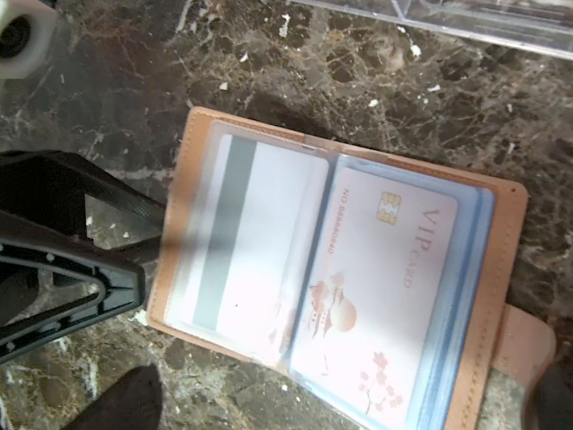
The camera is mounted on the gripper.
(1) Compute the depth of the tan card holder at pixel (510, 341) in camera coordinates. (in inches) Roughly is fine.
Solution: 6
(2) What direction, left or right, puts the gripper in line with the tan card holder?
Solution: right
